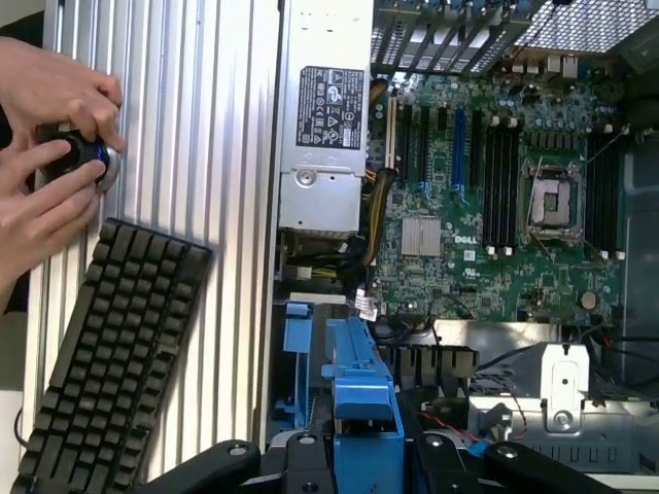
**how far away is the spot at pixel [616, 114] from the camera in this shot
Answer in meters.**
The spot at pixel [616, 114] sits about 0.483 meters away.

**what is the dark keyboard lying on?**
it's lying on the ridged silvery surface.

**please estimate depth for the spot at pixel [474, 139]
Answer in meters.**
About 0.471 meters.

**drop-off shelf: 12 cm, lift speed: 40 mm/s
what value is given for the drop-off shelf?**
12 cm

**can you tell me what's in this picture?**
an opened-up dell computer with its green circuit board showing sits beside a ridged metallic surface, where there's a dark keyboard and a pair of hands holding a small round black object.

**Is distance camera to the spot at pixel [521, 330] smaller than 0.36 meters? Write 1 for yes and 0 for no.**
0

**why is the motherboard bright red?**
it isn't red, the motherboard is green.

